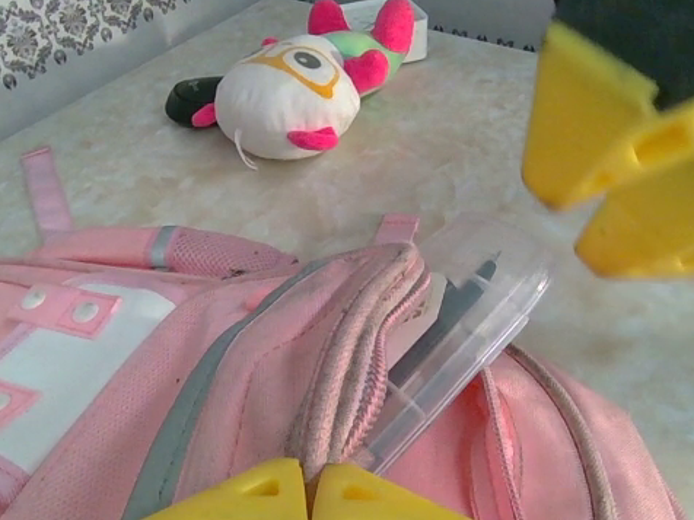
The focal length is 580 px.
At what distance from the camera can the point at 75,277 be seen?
0.292 meters

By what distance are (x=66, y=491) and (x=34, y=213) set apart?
0.351 metres

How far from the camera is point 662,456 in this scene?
294 millimetres

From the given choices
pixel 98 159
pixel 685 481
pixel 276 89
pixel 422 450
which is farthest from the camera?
pixel 98 159

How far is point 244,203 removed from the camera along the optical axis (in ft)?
1.496

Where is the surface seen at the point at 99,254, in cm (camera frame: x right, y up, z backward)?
(-15.5, 0.4, -35.0)

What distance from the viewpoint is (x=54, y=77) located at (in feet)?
1.899

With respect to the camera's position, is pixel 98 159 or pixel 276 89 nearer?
pixel 276 89

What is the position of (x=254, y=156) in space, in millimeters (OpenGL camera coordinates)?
(-81, 90, -502)

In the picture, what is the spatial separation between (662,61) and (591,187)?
0.030 m

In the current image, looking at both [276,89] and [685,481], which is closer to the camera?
[685,481]

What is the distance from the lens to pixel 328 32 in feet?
1.817

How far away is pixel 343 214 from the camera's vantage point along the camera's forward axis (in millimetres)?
440

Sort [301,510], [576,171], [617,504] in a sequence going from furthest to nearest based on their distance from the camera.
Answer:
[617,504] > [576,171] > [301,510]

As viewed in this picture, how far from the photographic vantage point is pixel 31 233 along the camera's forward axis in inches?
17.24

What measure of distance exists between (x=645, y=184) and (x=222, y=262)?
0.750 feet

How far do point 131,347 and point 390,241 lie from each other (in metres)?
0.216

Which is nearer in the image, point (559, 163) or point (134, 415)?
point (559, 163)

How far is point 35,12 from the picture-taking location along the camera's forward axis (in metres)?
0.541

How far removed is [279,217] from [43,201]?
207 mm

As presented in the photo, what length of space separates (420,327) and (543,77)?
0.256ft

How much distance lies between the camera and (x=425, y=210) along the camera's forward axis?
1.446 feet

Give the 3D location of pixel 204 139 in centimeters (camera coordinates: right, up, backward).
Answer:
(-13.1, 11.2, -52.6)
